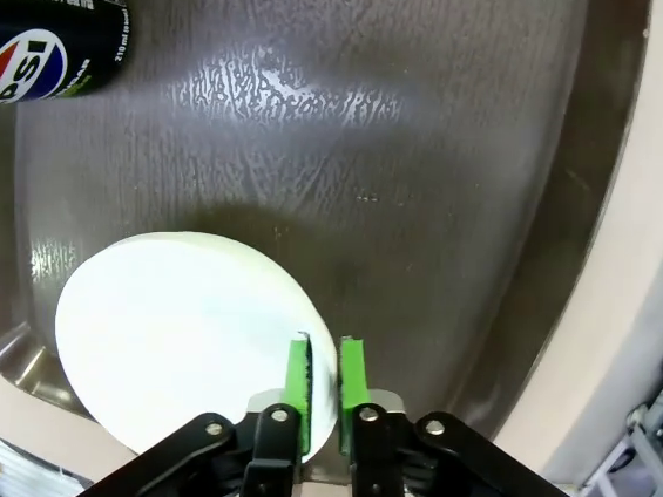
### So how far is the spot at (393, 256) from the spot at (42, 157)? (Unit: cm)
Approximately 17 cm.

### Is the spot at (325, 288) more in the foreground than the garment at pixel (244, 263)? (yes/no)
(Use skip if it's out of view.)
skip

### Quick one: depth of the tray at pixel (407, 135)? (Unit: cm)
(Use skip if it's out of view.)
Approximately 16 cm.

